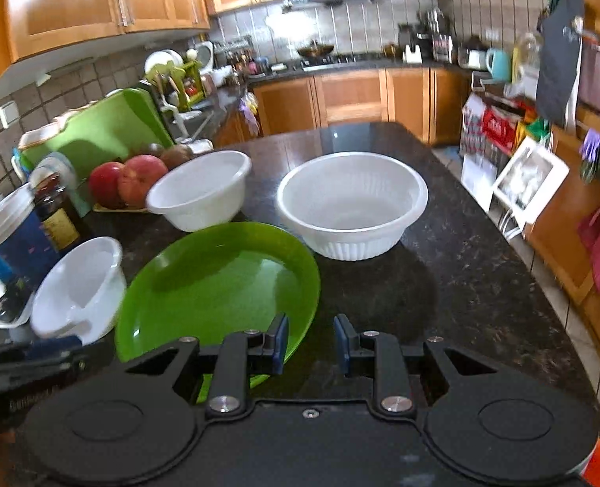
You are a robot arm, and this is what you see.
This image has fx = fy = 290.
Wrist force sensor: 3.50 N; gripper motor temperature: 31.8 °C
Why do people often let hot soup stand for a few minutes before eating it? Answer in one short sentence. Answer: They let it cool so that it doesn't burn their mouth.
Compute the depth of the surface at [320, 93] in camera coordinates. Report lengths in cm. Tell me briefly. Answer: 220.8 centimeters.
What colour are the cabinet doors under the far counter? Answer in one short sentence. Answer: The cabinet doors are an orange-brown wood colour.
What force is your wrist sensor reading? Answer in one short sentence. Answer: My wrist sensor is reading 3.50 N.
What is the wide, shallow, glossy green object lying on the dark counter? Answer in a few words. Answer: A green plate or tray.
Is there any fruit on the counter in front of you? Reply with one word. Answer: Yes
